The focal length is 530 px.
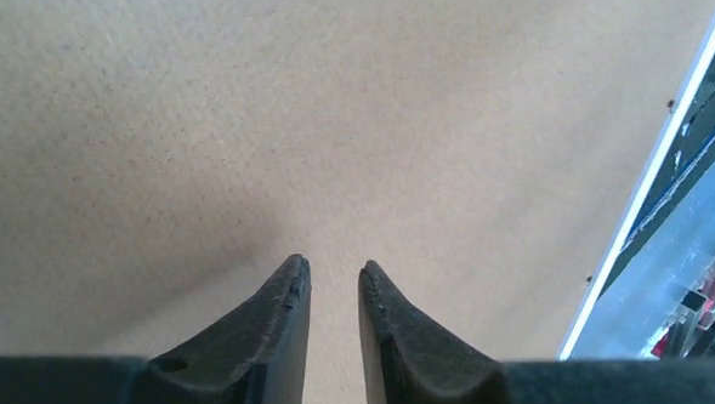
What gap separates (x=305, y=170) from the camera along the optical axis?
16.0 cm

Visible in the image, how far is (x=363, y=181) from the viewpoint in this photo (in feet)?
0.588

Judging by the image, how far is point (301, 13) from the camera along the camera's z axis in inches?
5.36

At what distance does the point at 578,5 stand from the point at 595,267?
0.223 meters

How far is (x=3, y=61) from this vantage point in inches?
3.84

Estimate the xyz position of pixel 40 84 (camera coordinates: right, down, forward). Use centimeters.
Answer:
(-6.4, -2.4, 10.3)

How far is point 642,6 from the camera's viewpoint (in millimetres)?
253

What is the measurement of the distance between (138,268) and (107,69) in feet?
0.172

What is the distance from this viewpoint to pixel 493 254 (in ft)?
0.879

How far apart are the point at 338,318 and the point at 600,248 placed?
0.787 feet

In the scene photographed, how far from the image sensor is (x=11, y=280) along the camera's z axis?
0.115 metres

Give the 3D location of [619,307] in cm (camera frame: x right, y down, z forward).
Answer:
(29.0, 11.7, 58.8)

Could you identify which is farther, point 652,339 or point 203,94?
point 652,339

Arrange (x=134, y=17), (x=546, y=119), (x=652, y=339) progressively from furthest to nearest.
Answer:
(x=652, y=339) > (x=546, y=119) > (x=134, y=17)

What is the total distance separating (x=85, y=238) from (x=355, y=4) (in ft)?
0.306

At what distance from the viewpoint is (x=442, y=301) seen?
0.254 metres

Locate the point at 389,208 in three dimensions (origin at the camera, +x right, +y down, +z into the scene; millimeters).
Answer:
(11, 2, 195)

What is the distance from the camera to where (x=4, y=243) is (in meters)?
0.111

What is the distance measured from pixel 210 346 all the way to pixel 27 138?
6.2 cm

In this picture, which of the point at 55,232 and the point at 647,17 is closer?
the point at 55,232

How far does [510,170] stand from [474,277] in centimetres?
5.8

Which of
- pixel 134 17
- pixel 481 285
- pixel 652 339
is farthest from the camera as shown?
pixel 652 339

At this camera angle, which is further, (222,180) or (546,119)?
(546,119)
